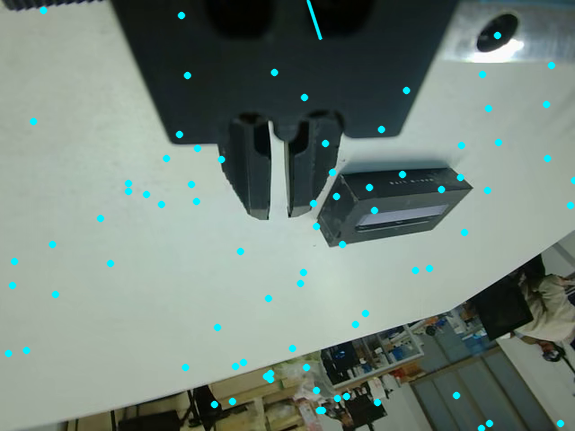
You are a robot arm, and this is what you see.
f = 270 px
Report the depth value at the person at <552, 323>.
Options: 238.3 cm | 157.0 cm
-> 157.0 cm
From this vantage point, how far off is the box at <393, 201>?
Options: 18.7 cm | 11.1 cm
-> 18.7 cm
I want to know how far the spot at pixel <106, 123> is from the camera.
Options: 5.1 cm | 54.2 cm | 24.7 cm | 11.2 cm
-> 11.2 cm
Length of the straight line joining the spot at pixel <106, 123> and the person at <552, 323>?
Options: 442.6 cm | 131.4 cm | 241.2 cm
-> 241.2 cm
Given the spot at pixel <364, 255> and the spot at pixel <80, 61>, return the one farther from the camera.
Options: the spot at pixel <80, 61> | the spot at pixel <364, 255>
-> the spot at pixel <364, 255>
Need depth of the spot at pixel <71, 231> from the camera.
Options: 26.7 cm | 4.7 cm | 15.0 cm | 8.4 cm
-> 15.0 cm
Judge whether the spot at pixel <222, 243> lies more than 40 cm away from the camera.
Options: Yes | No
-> No
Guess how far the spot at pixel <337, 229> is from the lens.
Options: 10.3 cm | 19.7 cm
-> 19.7 cm
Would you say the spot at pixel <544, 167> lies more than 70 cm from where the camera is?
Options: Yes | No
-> No
